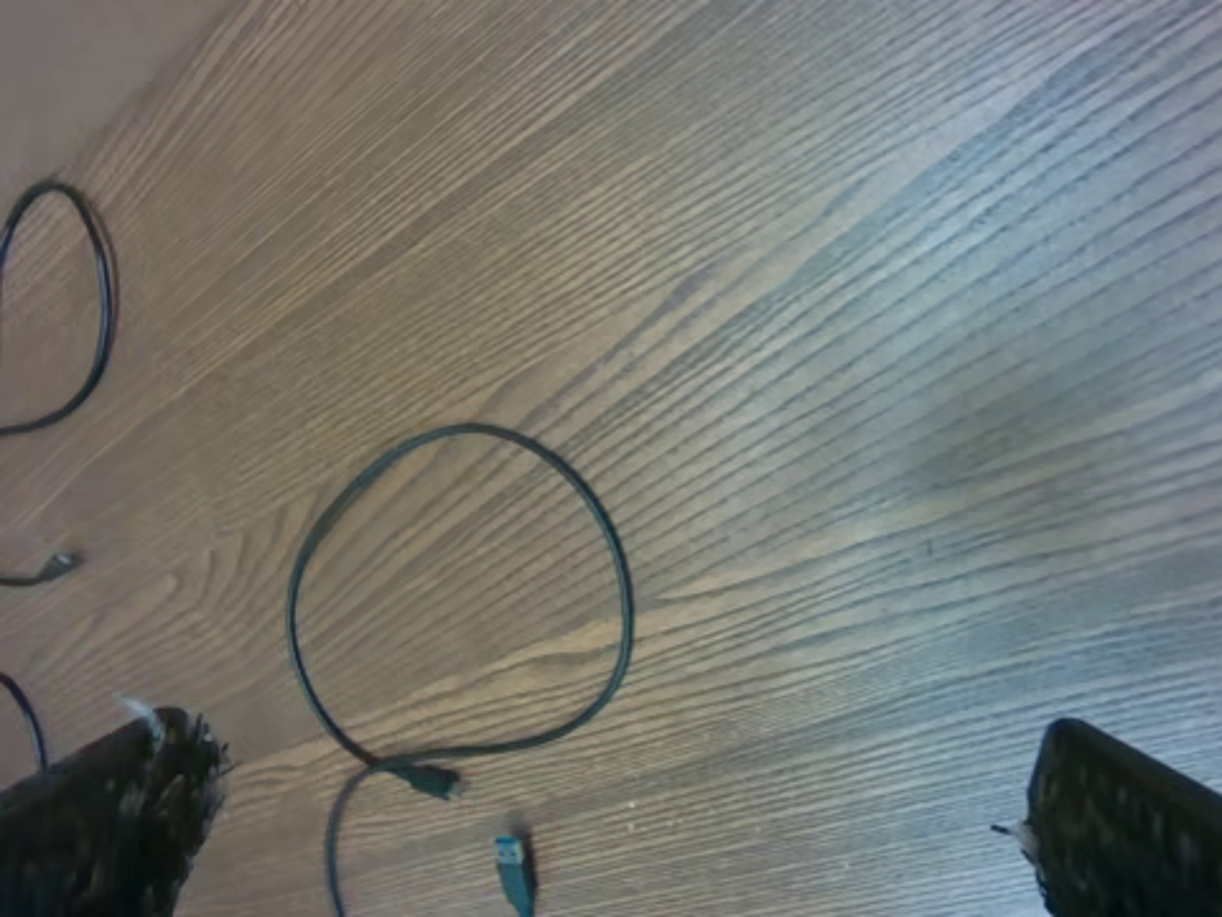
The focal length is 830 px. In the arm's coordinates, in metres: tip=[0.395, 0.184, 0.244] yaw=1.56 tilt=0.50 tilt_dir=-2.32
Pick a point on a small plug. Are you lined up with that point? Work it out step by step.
Small plug: at (515, 864)
Going straight down, the gripper lands at: (874, 486)
Gap right in the picture ≈ -0.161 m
Gap up in the picture ≈ -0.195 m
Picture right, in the arm's axes = (cos(yaw), sin(yaw)) = (cos(1.56), sin(1.56)) = (0.011, 1.000)
Picture up, in the arm's axes = (-sin(yaw), cos(yaw)) = (-1.000, 0.011)
Move = gap right × picture right + gap up × picture up = -0.161 × (0.011, 1.000) + (-0.195) × (-1.000, 0.011) = (0.193, -0.163) m
New position = tip + move = (0.395, 0.184) + (0.193, -0.163) = (0.588, 0.021) m
Length of the move = √(0.193² + (-0.163)²) = 0.253 m
Lined up (within 0.02 m)? 0.253 ≥ 0.02, so no
